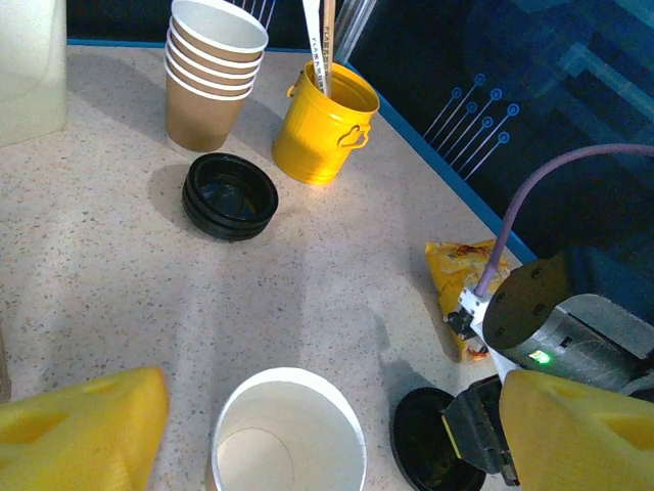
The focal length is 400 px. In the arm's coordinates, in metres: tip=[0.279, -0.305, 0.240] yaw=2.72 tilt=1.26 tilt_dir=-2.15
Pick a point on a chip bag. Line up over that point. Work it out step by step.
Chip bag: at (457, 265)
Where the gripper would land: below the image
Error right in the image ≈ 0.229 m
Error up in the image ≈ 0.246 m
Image right, in the arm's axes = (cos(yaw), sin(yaw)) = (cos(2.72), sin(2.72)) = (-0.912, 0.409)
Image up, in the arm's axes = (-sin(yaw), cos(yaw)) = (-0.409, -0.912)
Move = error right * image right + error up * image up = 0.229 * (-0.912, 0.409) + 0.246 * (-0.409, -0.912) = (-0.309, -0.131) m
New position = tip + move = (0.279, -0.305) + (-0.309, -0.131) = (-0.030, -0.436) m
Length of the move = sqrt((-0.309)^2 + (-0.131)^2) = 0.336 m
Lined up already (within 0.02 m)? 0.336 >= 0.02, so no
